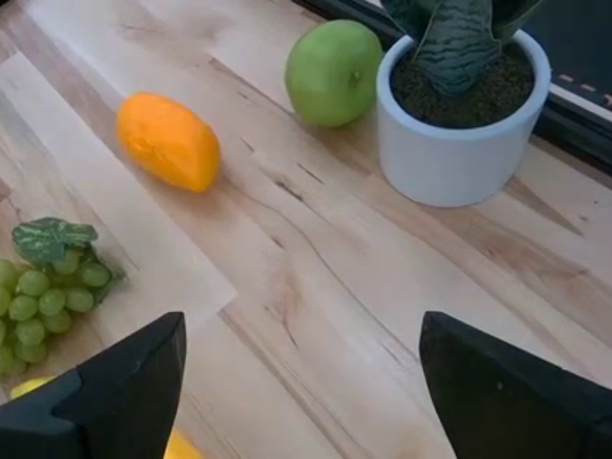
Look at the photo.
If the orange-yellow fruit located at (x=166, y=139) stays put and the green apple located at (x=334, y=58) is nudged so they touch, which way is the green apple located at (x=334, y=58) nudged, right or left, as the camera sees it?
left

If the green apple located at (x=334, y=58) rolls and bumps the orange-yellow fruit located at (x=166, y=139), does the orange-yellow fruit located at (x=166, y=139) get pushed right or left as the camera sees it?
left

